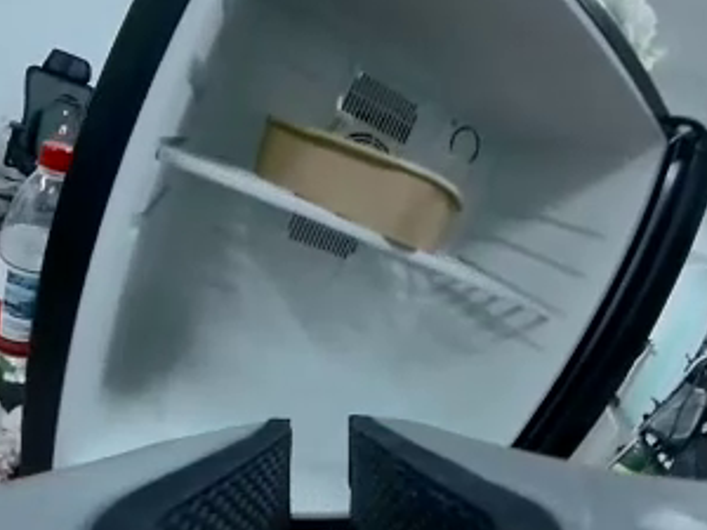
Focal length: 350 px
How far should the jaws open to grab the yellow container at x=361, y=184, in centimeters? 4.9 cm.
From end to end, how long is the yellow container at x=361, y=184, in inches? 6.0 in.
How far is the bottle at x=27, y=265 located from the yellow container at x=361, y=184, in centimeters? 27.4 cm.
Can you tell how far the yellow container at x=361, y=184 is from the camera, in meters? 0.225 m.
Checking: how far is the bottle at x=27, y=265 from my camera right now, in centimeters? 24.2 cm.
